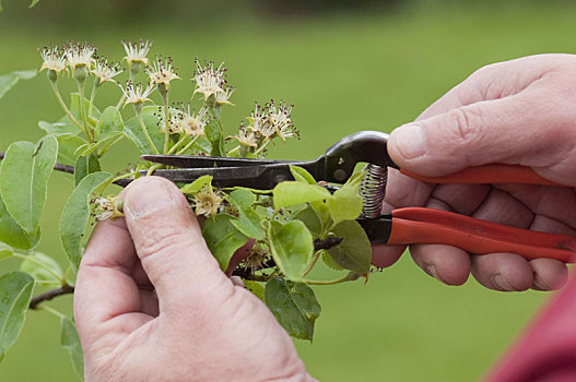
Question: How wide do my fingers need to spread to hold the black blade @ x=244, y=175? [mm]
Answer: Approx. 9 mm.

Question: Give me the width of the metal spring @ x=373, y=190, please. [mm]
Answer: Approx. 12 mm.

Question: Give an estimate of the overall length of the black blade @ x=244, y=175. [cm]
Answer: Approx. 8.0 cm.

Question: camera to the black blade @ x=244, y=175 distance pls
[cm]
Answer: Approx. 48.3 cm.

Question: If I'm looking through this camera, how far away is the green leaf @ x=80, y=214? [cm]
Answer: Approx. 46.6 cm.

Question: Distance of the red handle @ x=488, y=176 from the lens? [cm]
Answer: Approx. 52.4 cm.

